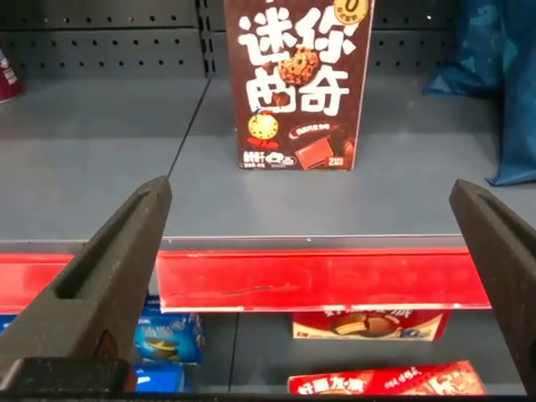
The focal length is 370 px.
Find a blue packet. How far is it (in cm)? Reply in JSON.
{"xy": [161, 377], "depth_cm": 43.1}
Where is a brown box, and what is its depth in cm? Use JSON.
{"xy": [297, 39], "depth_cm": 22.3}
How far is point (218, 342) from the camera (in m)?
0.574
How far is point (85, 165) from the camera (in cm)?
29.2
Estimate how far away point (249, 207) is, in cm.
24.8
